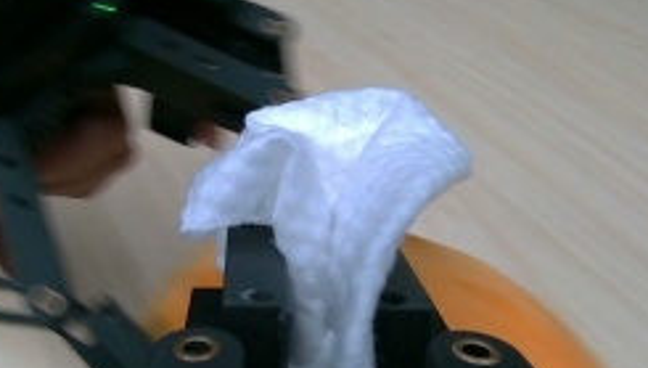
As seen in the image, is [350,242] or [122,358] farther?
[122,358]

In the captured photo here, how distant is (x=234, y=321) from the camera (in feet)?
0.238

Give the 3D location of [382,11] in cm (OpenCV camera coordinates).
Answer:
(4.1, -12.8, 44.5)

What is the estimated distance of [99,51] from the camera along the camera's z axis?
0.169 metres

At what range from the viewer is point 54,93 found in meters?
0.163

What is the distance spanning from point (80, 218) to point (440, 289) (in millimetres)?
211

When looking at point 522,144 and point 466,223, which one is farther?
point 522,144

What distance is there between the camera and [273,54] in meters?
0.196

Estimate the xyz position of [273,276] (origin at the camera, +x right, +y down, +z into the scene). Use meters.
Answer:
(-0.007, 0.013, 0.080)

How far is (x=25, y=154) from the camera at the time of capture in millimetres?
147

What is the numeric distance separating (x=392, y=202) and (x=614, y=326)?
0.225 meters

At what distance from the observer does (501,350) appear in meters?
0.071

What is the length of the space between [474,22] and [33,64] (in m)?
0.358

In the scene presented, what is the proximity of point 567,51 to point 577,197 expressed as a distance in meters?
0.148

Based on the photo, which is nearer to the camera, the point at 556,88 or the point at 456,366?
the point at 456,366

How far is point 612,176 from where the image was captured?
0.339 meters

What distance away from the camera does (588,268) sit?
0.289 m

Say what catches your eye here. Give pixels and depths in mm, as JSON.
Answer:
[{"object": "orange plush toy", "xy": [503, 321], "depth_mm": 120}, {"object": "white wipe", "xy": [331, 226], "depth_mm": 88}]
